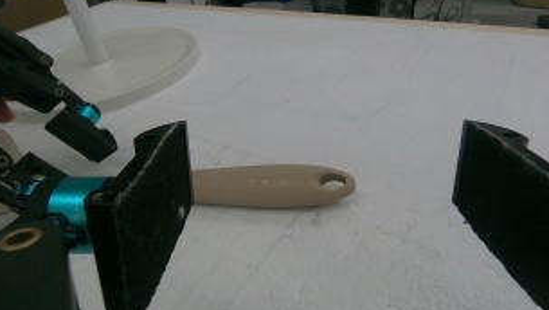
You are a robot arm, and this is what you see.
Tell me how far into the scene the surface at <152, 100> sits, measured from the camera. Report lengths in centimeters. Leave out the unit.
34.6
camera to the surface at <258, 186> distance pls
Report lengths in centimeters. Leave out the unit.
21.0
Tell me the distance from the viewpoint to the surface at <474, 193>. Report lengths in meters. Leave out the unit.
0.095
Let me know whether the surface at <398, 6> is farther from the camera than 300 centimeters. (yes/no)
No
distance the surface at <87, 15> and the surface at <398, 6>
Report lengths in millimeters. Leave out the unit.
1545
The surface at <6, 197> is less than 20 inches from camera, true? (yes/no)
Yes
